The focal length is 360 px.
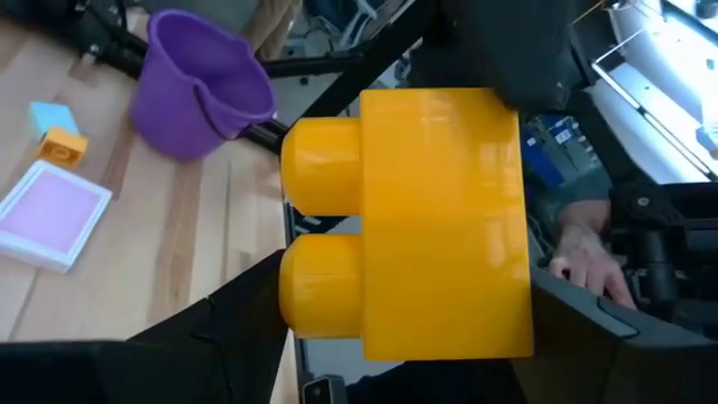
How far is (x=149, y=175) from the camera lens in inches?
17.36

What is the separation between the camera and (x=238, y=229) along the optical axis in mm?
500

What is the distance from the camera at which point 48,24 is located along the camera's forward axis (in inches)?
16.93

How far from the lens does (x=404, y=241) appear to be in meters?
0.084

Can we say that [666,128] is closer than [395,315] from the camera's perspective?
No

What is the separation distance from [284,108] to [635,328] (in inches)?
97.89

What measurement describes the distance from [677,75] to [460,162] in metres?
5.337

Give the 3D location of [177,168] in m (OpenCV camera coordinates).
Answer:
(-0.243, -0.049, 0.479)

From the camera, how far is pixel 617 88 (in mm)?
4406

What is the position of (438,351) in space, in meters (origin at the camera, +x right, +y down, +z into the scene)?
(0.017, 0.033, 0.081)

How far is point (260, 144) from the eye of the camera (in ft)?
2.117

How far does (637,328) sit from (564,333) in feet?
0.041

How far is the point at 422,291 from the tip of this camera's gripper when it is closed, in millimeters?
28

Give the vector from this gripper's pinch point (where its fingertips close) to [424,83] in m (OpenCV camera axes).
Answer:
(0.017, -0.071, 0.044)

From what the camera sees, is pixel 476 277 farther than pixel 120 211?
No

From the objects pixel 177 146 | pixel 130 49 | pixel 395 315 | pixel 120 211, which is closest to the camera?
pixel 395 315

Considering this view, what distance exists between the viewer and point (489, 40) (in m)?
0.081

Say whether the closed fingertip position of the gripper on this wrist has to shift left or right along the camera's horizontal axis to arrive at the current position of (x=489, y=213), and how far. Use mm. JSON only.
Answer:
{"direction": "right", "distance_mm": 20}

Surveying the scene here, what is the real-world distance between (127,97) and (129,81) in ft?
0.112

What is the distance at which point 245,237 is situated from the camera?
501 millimetres

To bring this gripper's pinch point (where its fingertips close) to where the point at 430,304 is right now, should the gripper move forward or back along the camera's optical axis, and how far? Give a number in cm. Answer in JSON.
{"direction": "back", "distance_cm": 2.8}

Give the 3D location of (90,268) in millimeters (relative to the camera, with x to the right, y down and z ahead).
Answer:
(-254, 59, 337)

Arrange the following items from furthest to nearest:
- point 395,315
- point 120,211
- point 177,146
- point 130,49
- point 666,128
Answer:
point 666,128 > point 130,49 > point 177,146 > point 120,211 > point 395,315

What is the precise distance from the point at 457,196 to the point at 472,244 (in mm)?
11

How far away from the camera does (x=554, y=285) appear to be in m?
0.080

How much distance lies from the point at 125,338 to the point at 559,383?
1.215 ft
